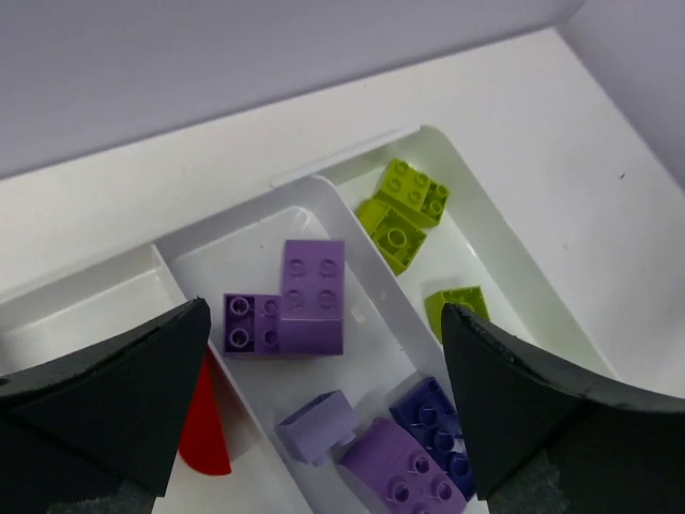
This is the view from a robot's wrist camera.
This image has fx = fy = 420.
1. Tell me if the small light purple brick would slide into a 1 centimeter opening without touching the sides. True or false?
False.
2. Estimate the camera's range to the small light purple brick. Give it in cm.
~19.5 centimeters.
